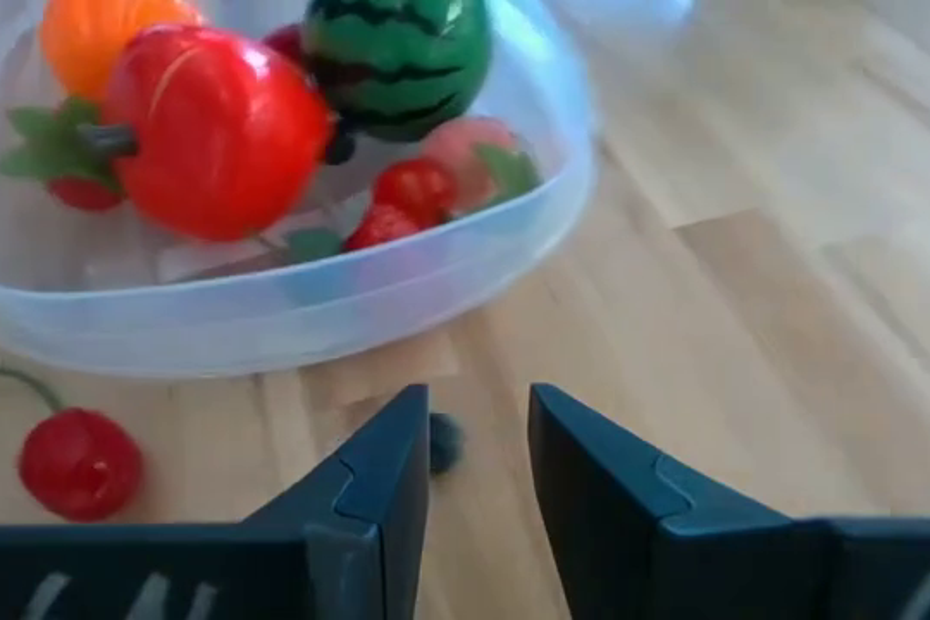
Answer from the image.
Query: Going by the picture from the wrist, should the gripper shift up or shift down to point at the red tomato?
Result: up
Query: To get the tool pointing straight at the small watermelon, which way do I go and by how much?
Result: left: 2.1cm / up: 6.7cm
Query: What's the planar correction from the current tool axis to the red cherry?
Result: left: 8.7cm / down: 1.8cm
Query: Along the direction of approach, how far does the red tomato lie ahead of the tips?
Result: 4.8cm
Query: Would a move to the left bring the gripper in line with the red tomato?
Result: yep
